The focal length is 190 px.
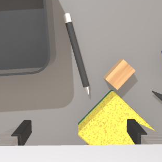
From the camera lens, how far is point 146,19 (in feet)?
0.794

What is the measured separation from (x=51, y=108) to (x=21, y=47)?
9.0 centimetres

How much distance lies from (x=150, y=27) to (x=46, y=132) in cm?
20.2

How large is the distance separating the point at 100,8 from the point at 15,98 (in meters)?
0.166

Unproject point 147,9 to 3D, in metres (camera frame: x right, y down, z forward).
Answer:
(0.086, -0.092, 0.240)

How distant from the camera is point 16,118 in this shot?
0.259m

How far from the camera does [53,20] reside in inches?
9.32

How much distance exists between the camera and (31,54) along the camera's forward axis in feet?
0.796

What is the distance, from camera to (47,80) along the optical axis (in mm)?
252

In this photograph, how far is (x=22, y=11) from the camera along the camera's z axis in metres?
0.234

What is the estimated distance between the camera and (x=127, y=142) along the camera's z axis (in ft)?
0.757

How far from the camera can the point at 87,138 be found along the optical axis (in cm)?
22.9

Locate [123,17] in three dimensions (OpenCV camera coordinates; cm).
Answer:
(5.5, -8.3, 24.1)
